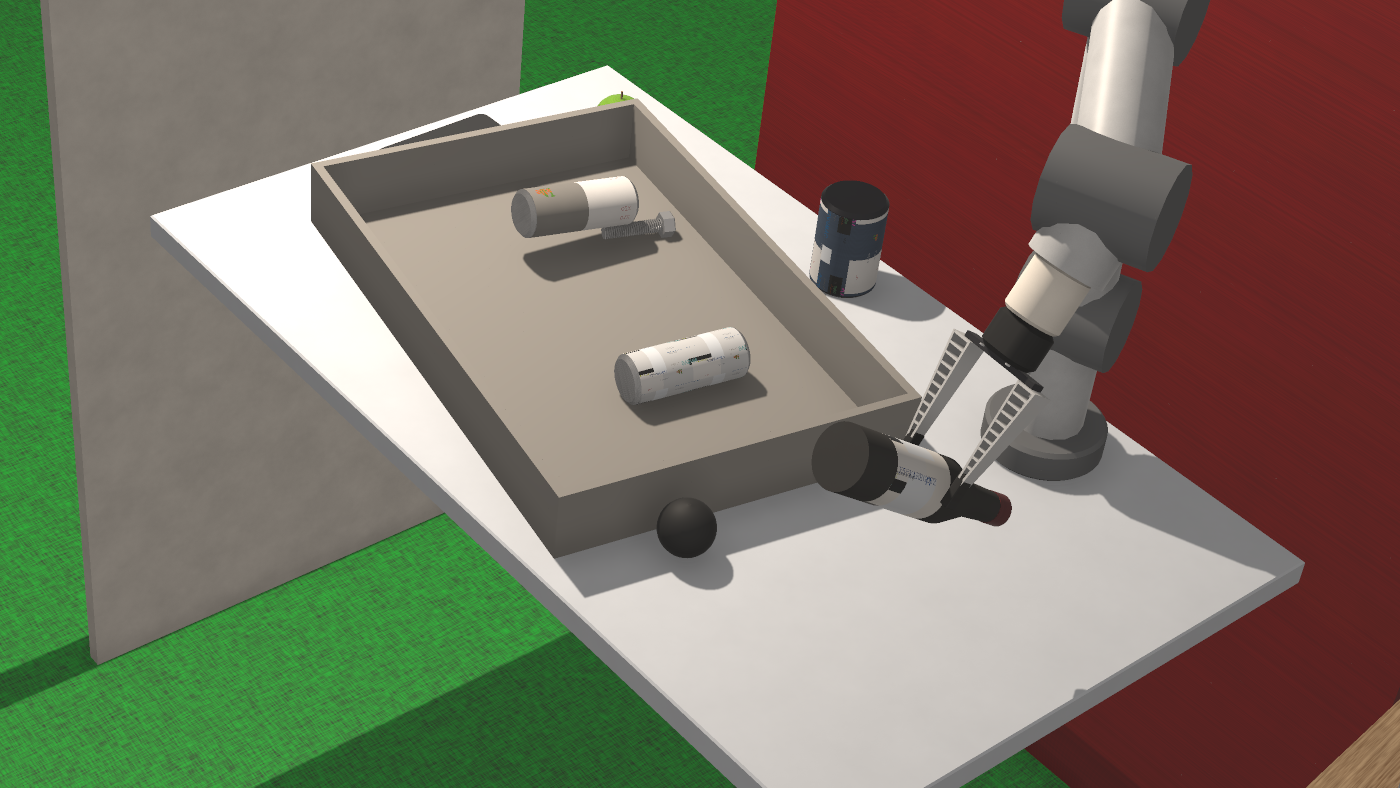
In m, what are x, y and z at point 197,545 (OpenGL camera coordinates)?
(-0.673, -0.203, -3.224)

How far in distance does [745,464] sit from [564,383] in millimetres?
248

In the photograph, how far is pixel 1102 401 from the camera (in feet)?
9.577

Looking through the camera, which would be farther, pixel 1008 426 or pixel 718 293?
pixel 718 293

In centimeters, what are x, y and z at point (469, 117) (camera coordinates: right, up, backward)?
(-27.1, 32.5, -282.8)

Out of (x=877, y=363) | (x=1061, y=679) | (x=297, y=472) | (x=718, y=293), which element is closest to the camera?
(x=1061, y=679)

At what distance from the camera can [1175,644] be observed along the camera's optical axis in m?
2.248

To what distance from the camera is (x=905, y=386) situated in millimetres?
2384

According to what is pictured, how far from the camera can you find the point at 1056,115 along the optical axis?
281.5cm

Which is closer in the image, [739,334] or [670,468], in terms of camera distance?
[670,468]

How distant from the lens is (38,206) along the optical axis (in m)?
4.048

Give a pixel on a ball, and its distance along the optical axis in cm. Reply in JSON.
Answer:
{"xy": [686, 527], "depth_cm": 222.6}

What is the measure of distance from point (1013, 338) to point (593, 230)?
77.2cm

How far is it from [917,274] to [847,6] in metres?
0.355

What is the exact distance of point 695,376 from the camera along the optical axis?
95.69 inches

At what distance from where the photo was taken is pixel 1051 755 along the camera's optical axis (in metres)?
3.228

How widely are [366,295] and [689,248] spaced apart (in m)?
0.368

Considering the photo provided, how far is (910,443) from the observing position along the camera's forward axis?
80.41 inches
